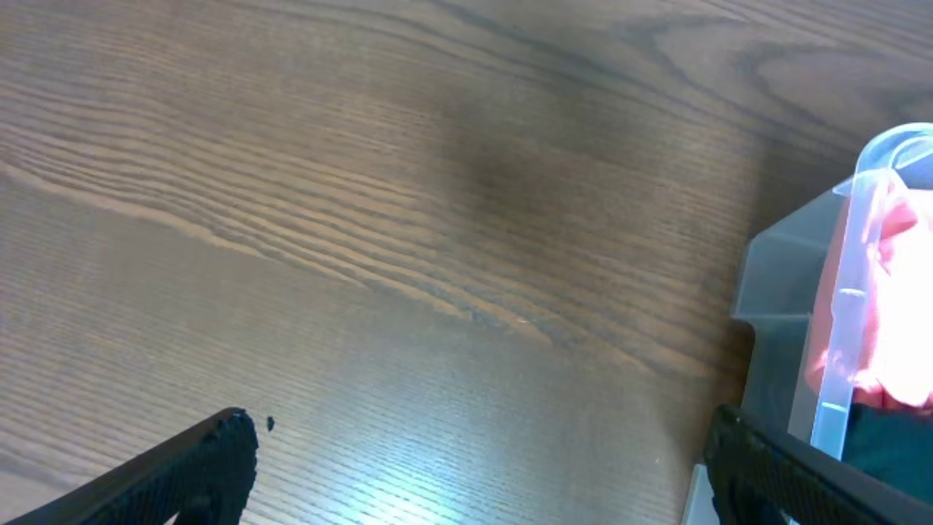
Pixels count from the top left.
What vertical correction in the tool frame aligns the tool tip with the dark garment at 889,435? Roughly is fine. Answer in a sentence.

The TCP, moving up or down in the gripper's frame to center on the dark garment at 889,435, needs to go 8 centimetres down.

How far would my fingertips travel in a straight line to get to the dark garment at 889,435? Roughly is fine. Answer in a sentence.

The dark garment at 889,435 is located 20 centimetres from the end effector's fingertips.

